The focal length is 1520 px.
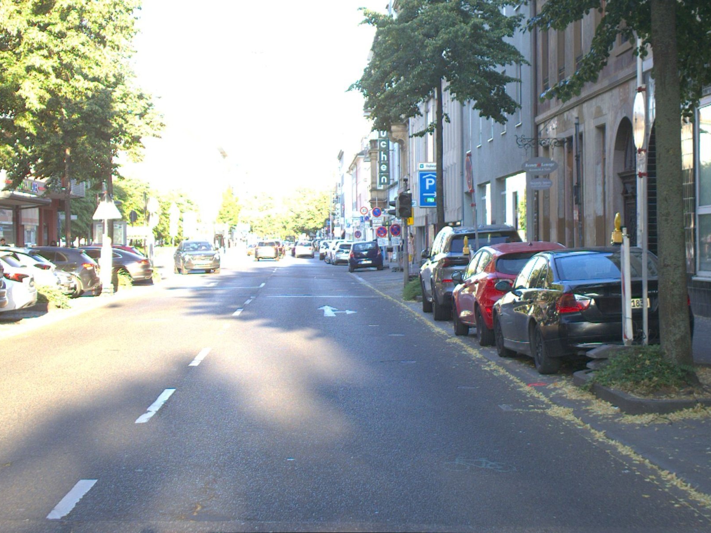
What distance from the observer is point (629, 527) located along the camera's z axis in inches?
329

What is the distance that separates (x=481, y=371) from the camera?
18.5m

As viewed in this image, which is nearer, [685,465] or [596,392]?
[685,465]

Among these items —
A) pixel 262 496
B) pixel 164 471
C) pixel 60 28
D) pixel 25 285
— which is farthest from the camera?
pixel 60 28

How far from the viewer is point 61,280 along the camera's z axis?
3667cm

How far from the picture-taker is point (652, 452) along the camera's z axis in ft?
36.7

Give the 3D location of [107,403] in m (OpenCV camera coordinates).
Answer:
(-2.36, 1.29, 14.48)

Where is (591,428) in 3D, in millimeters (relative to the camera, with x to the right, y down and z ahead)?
(1991, 1362, 12901)

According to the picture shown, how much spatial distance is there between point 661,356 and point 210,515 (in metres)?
6.92

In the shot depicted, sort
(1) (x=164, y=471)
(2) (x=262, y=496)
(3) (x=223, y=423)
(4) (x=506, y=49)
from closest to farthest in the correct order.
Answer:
(2) (x=262, y=496) → (1) (x=164, y=471) → (3) (x=223, y=423) → (4) (x=506, y=49)

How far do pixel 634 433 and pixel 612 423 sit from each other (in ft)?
2.29

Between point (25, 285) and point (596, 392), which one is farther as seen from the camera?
point (25, 285)

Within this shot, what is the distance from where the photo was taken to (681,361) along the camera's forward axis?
14287 mm

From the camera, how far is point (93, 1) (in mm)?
32319

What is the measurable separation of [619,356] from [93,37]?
20.0 metres

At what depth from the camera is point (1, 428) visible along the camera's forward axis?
497 inches

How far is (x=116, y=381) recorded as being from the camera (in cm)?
1673

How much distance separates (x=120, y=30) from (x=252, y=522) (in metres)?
26.0

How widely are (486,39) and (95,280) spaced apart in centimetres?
1377

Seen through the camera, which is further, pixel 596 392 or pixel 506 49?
pixel 506 49

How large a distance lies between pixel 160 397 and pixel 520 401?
356 centimetres

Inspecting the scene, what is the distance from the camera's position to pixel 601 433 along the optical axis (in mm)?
12676

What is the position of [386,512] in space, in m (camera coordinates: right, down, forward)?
(0.18, 1.41, 8.78)
